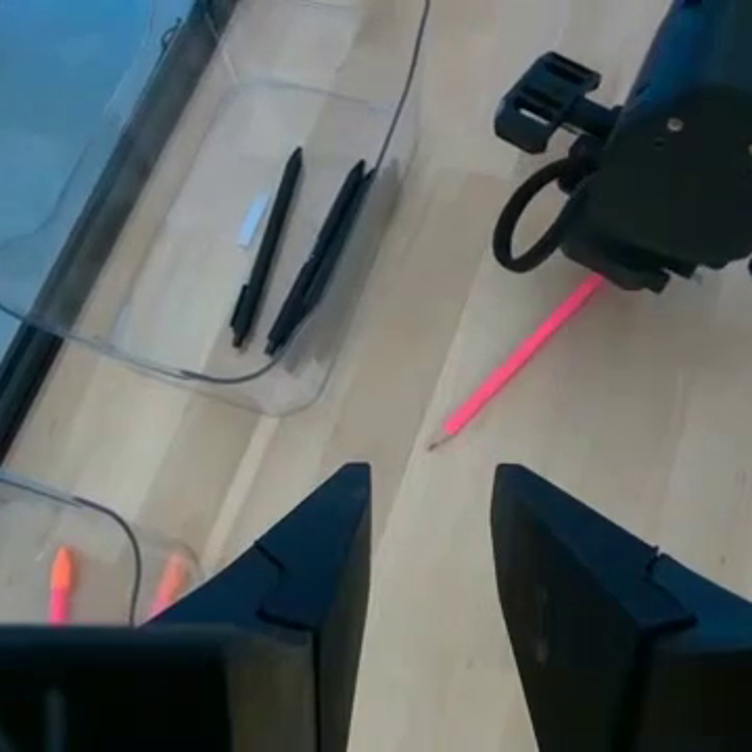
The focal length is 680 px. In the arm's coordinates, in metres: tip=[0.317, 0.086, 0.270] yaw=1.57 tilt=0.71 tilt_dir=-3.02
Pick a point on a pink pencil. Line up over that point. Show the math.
Pink pencil: at (583, 293)
Going straight down, the gripper lands at: (446, 597)
Offset right in the image ≈ 0.091 m
Offset up in the image ≈ 0.176 m
Image right, in the arm's axes = (cos(yaw), sin(yaw)) = (cos(1.57), sin(1.57)) = (0.001, 1.000)
Image up, in the arm's axes = (-sin(yaw), cos(yaw)) = (-1.000, 0.001)
Move = offset right * image right + offset up * image up = 0.091 * (0.001, 1.000) + 0.176 * (-1.000, 0.001) = (-0.176, 0.091) m
New position = tip + move = (0.317, 0.086) + (-0.176, 0.091) = (0.141, 0.177) m
Length of the move = sqrt((-0.176)^2 + 0.091^2) = 0.198 m
Lined up to begin with (within 0.02 m)? 0.198 >= 0.02, so no
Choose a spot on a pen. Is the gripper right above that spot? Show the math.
Pen: at (253, 291)
Going straight down, the gripper lands at: (446, 597)
Offset right in the image ≈ -0.116 m
Offset up in the image ≈ 0.188 m
Image right, in the arm's axes = (cos(yaw), sin(yaw)) = (cos(1.57), sin(1.57)) = (0.001, 1.000)
Image up, in the arm's axes = (-sin(yaw), cos(yaw)) = (-1.000, 0.001)
Move = offset right * image right + offset up * image up = -0.116 * (0.001, 1.000) + 0.188 * (-1.000, 0.001) = (-0.188, -0.116) m
New position = tip + move = (0.317, 0.086) + (-0.188, -0.116) = (0.129, -0.030) m
Length of the move = sqrt((-0.188)^2 + (-0.116)^2) = 0.221 m
Lined up (within 0.02 m)? 0.221 >= 0.02, so no
